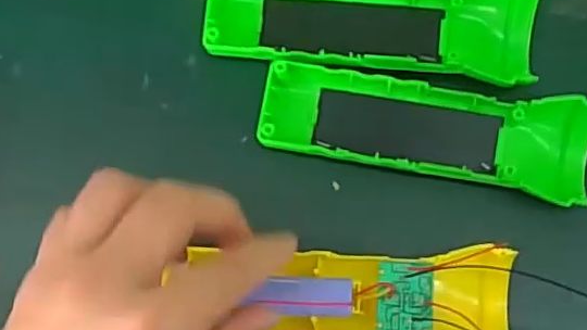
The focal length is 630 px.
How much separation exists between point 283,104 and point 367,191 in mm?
59

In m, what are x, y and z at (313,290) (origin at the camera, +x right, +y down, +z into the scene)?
(0.009, 0.054, 0.268)

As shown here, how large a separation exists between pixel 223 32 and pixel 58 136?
0.098 m

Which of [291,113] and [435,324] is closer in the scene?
[435,324]

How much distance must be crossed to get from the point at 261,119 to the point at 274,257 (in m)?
0.082

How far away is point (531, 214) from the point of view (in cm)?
30.4

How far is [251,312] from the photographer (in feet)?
0.806

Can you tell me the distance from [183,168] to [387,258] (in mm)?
115

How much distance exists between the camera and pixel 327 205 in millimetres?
315

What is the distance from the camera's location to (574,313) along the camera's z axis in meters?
0.306

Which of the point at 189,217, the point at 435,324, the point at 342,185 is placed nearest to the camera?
the point at 189,217

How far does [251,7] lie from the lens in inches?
13.27

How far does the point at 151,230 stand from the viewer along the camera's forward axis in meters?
0.223

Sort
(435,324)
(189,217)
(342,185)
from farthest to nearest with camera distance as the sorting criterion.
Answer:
1. (342,185)
2. (435,324)
3. (189,217)

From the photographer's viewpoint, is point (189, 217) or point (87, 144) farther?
point (87, 144)

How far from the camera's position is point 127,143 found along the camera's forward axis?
33.2cm

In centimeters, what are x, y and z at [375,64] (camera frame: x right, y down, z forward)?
(4.1, -4.8, 31.3)

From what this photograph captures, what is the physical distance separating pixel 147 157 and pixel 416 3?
0.511ft

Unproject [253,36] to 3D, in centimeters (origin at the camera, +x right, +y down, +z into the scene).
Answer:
(-1.8, -6.3, 33.3)

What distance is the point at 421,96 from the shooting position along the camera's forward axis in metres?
0.308

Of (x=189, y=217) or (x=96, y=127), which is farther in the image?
(x=96, y=127)

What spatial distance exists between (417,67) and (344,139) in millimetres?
676

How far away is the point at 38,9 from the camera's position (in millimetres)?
350
